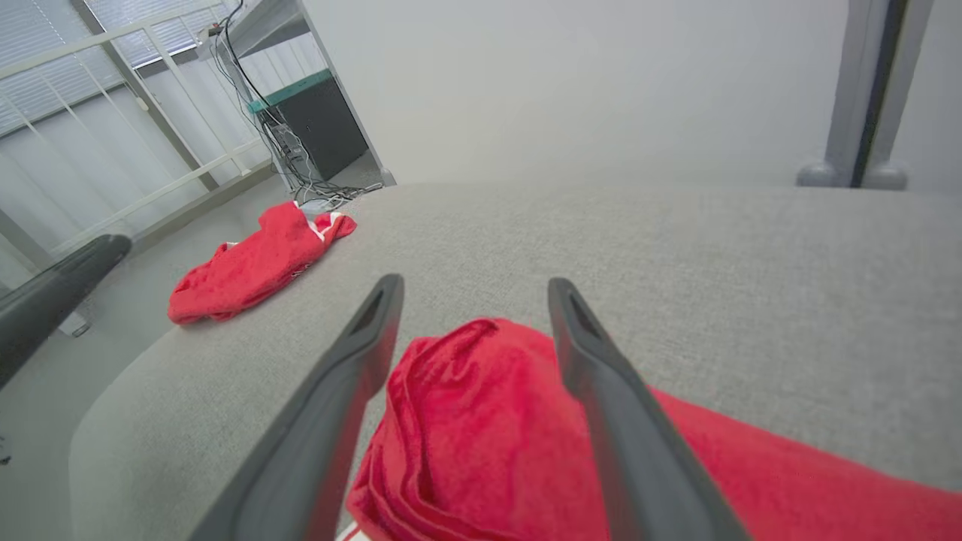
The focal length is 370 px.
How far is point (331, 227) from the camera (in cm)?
44.9
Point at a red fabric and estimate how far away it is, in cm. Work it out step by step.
Pixel: (255, 265)
Edge pixels: (178, 323), (309, 221)
Size in pixels = √((309 − 178)² + (323 − 221)²) = 166 px
True size ≈ 17.5 cm
Distance from the camera = focal length × true size ÷ size in pixels = 370 × 17.5 ÷ 166 = 39.0 cm
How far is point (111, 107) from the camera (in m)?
2.108
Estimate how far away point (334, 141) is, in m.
2.043
